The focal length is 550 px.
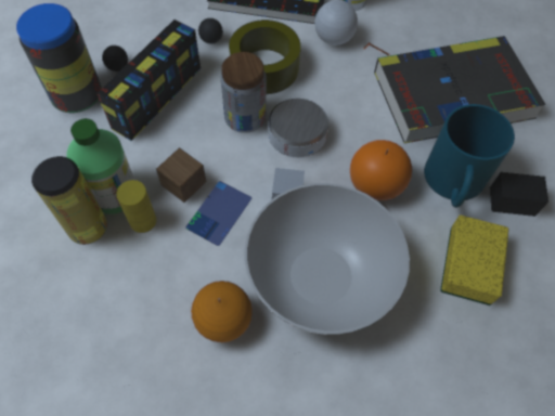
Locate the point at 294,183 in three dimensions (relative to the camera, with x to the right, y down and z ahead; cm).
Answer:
(2.2, -3.2, 71.5)

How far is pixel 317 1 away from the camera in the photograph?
2.993 ft

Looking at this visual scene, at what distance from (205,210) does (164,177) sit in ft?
0.23

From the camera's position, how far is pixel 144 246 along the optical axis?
709 millimetres

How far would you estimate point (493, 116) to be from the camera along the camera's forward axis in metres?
0.71

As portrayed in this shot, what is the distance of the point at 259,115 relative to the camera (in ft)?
2.54

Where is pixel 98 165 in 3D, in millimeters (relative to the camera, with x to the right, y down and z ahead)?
(-212, -51, 640)

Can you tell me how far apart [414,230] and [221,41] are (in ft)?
1.42

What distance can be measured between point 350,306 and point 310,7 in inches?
20.05

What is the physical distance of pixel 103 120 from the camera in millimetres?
807

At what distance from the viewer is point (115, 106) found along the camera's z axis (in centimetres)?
72.7

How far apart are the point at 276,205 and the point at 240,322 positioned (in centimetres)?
15.1

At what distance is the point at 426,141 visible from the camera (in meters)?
0.80

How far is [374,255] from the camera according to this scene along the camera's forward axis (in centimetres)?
68.5

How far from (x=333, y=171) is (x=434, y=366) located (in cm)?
28.7

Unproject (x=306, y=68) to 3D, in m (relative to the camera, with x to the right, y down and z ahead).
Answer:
(0.044, -0.218, 0.863)

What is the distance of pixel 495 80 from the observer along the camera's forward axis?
2.673ft

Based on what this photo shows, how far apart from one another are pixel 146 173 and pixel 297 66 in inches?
10.95
